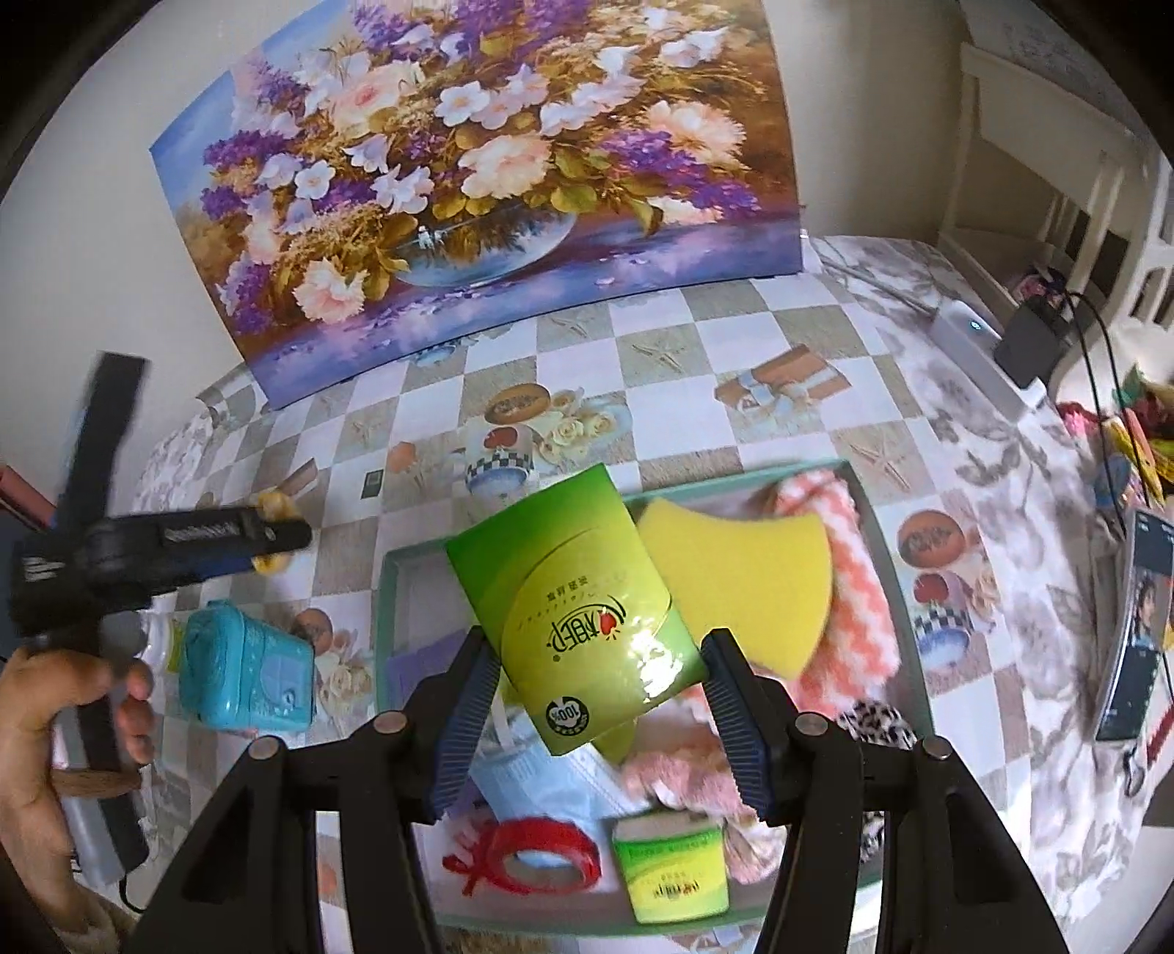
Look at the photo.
Measured across, the green tissue pack at (x=572, y=604) comes to forty-four millimetres.
Between the sponge at (x=752, y=577) and the flower painting at (x=401, y=177), the one that lies farther from the camera is the flower painting.
From where the picture was taken, the green tissue pack at (x=572, y=604) is about one hundred six millimetres away.
